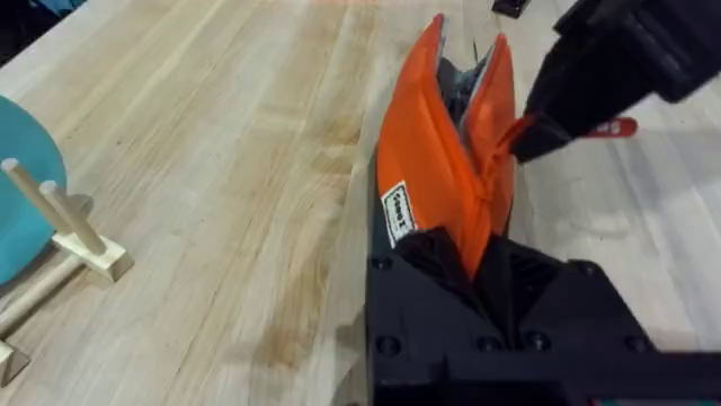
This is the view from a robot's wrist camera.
Query: So how far away from us is the table located at x=225, y=169 in this picture?
Result: approximately 30.3 cm
Query: Pick the nearer of the spot at x=673, y=236 and the bag located at x=444, y=169.
Result: the bag located at x=444, y=169
Query: Pick the farther one: the spot at x=230, y=329 or the spot at x=559, y=134.
Result: the spot at x=230, y=329
Query: Need depth of the spot at x=257, y=246 from the camera.
Result: approximately 26.4 cm
Query: which is deeper the spot at x=159, y=59 or the spot at x=484, y=26
Result: the spot at x=484, y=26
Query: Looking at this photo, what's the depth of the spot at x=186, y=126?
Result: approximately 32.7 cm
Query: How long would a straight line from the bag located at x=444, y=169 to the table located at x=225, y=169 be?
Result: approximately 17.9 cm
